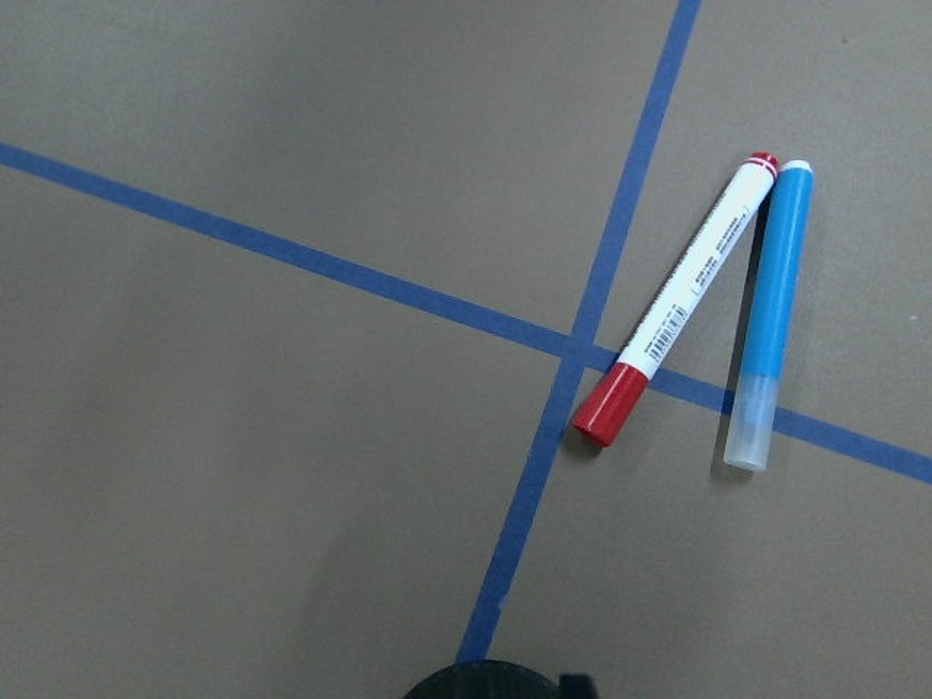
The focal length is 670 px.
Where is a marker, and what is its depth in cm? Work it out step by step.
Location: (603, 414)
Edges: (664, 285), (695, 306)
Apparent size = √((695 - 664)² + (306 - 285)²) = 37 px
Real size ≈ 1.5 cm
Distance from the camera = focal length × real size / apparent size = 670 × 1.5 / 37 = 27.2 cm
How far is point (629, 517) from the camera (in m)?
0.26
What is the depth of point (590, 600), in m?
0.25
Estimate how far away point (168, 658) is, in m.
0.25
